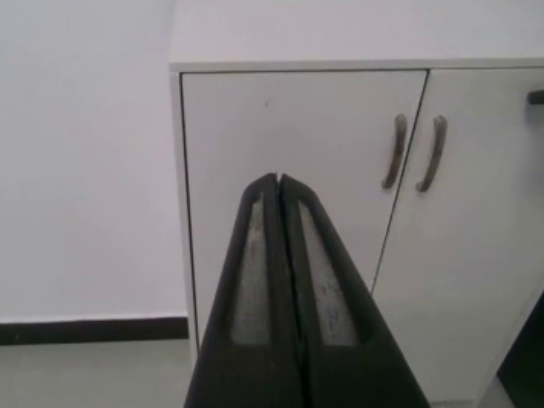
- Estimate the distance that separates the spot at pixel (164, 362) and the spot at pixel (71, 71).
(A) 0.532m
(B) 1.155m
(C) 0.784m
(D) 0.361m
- A
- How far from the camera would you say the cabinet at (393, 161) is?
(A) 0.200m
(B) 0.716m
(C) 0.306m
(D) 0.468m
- D
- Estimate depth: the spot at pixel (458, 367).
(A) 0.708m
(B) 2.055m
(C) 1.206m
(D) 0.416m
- A
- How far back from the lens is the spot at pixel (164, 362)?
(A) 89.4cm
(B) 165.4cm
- A
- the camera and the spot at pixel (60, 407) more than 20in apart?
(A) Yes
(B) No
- A
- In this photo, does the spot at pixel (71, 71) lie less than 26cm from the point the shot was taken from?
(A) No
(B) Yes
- A
